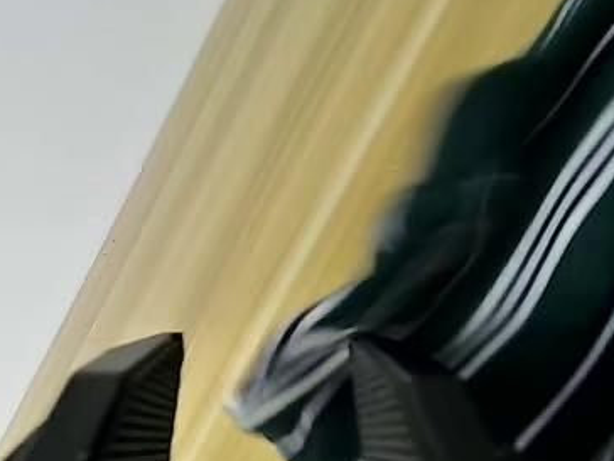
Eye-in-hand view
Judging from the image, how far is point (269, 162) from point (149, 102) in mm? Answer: 214
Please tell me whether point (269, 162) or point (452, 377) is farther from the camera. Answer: point (269, 162)
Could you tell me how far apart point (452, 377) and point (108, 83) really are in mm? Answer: 438
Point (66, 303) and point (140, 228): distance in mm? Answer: 109
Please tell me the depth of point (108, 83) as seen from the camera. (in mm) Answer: 440
